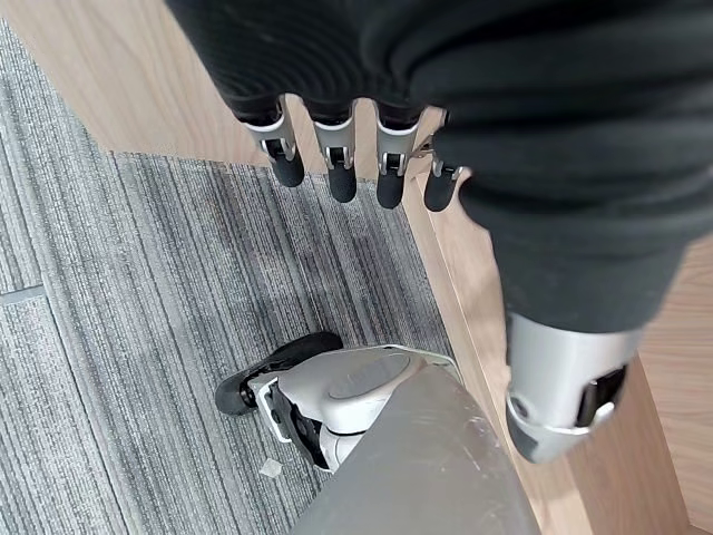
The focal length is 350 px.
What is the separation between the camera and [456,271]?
553 millimetres

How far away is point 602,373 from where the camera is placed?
65 millimetres

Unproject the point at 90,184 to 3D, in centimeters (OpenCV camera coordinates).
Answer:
(-35.9, -13.3, 46.6)

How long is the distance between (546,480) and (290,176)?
0.60m

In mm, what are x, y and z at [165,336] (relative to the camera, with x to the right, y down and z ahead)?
(-264, 67, 470)

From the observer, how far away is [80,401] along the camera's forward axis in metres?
0.43

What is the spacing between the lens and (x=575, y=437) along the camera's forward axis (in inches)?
3.07

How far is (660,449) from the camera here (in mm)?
614

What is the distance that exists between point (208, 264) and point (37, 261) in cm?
19.7

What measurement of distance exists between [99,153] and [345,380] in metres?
0.48

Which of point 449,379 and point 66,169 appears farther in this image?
point 66,169

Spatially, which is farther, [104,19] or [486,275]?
[486,275]

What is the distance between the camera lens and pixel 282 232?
1.747ft

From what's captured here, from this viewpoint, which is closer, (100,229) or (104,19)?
(104,19)

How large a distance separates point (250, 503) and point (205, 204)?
41.8 cm

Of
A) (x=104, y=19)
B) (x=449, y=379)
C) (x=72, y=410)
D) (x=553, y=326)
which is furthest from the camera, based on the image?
(x=72, y=410)

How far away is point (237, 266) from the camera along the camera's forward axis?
0.51 meters

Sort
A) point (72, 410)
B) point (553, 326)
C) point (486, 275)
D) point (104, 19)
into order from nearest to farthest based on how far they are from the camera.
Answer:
1. point (553, 326)
2. point (104, 19)
3. point (72, 410)
4. point (486, 275)

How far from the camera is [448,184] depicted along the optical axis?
0.16m

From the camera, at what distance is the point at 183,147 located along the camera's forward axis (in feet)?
1.45

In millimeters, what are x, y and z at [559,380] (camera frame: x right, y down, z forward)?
(38, 19, 69)

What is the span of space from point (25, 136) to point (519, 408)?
63.9 cm

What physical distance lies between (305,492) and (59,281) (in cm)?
42.6
